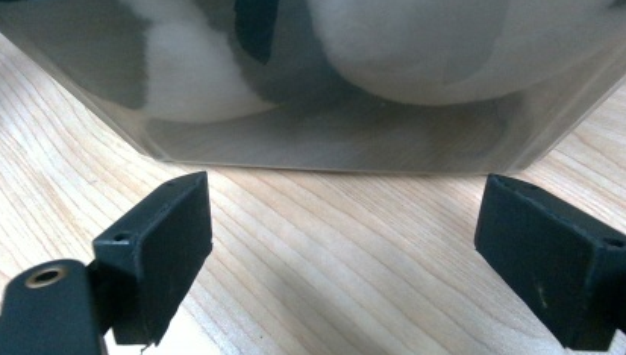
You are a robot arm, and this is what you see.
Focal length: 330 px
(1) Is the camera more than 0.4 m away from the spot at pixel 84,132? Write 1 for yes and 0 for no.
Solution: 0
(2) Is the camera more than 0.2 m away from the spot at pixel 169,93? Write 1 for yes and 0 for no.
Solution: 0
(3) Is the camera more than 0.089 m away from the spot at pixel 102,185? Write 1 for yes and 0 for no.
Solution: 1
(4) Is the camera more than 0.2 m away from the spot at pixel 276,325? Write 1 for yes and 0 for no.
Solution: 0
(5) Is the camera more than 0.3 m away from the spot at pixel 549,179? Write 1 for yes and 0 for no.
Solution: 0
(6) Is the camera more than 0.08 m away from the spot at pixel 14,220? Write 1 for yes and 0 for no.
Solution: 1
